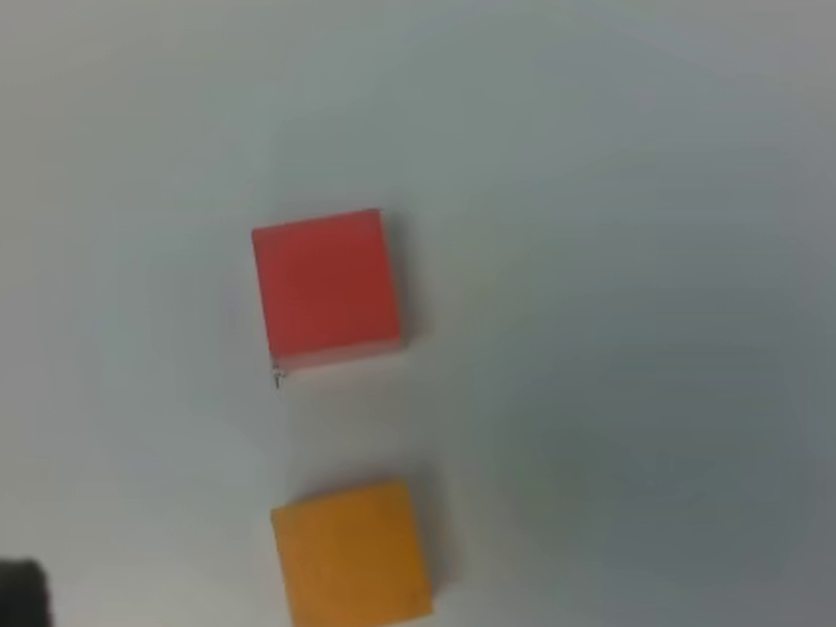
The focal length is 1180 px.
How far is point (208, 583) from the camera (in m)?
0.388
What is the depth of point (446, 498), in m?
0.397
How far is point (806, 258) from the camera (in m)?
0.422
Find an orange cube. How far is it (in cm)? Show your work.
Location: (351, 546)
Opposite edges: (285, 577), (419, 546)
Size in pixels = sqrt((419 - 285)**2 + (577 - 546)**2) = 138 px
Physical size ~ 4.0 cm
Distance = focal length * physical size / size in pixels = 1180 * 4.0 / 138 = 34.2 cm
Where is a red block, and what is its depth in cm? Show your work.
Location: (324, 269)
Opposite edges: (315, 218), (339, 358)
Size in pixels = sqrt((339 - 315)**2 + (358 - 218)**2) = 142 px
Physical size ~ 4.5 cm
Distance = focal length * physical size / size in pixels = 1180 * 4.5 / 142 = 37.4 cm
